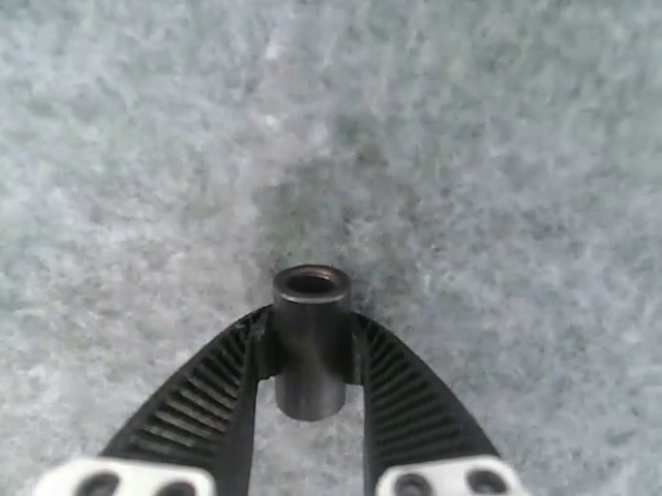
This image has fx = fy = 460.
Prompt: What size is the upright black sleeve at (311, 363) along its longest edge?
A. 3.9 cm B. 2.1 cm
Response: A. 3.9 cm

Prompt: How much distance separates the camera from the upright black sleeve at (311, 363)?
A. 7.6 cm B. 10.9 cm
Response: B. 10.9 cm

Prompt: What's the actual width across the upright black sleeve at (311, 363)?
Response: 1.9 cm

